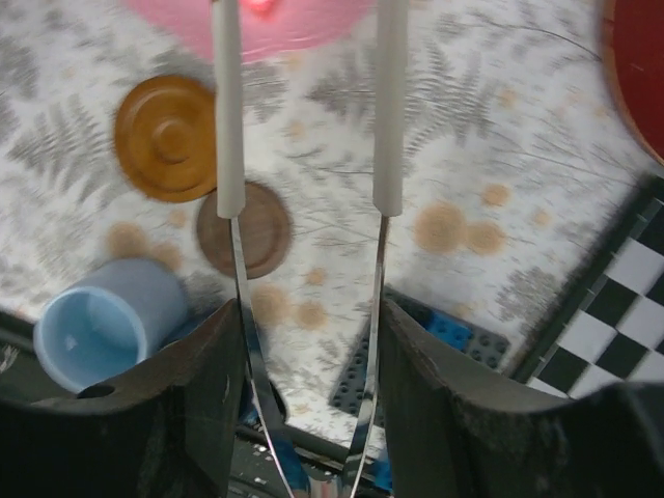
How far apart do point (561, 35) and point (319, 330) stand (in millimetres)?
324

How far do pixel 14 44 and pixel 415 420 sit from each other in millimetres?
475

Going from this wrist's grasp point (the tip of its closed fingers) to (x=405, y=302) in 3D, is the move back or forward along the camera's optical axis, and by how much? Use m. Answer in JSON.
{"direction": "forward", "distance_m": 0.263}

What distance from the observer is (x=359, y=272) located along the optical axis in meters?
0.412

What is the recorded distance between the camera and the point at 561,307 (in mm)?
393

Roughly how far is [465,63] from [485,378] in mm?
351

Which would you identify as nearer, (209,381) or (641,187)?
(209,381)

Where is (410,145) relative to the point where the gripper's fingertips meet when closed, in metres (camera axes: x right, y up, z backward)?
(0.074, 0.109, -0.241)

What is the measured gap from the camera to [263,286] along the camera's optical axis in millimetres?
418

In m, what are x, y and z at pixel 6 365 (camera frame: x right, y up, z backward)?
(-0.333, -0.119, -0.439)

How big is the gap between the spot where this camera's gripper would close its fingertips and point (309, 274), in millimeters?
266

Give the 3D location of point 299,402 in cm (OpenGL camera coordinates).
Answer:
(-3.3, -15.0, -43.7)

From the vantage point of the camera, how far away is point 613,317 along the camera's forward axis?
1.278ft

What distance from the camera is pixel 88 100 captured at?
15.48 inches

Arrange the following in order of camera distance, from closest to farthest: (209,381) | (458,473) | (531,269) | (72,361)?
1. (458,473)
2. (209,381)
3. (72,361)
4. (531,269)

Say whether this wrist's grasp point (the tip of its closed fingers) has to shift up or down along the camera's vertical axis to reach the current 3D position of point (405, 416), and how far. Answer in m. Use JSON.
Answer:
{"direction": "down", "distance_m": 0.017}

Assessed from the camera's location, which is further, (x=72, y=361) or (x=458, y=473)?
(x=72, y=361)

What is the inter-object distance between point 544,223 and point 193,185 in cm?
31.0

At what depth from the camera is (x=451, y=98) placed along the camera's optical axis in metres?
0.382

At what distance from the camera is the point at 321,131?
0.391 meters

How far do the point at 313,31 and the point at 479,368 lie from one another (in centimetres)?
34.1

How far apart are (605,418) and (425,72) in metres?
0.382

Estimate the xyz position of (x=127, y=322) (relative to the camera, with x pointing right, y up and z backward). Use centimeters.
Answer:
(-18.9, -6.7, -40.4)

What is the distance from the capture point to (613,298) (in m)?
0.386

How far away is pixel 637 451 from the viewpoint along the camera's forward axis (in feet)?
0.111

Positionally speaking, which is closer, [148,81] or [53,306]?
[53,306]

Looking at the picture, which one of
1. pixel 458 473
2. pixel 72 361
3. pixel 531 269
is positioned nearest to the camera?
pixel 458 473
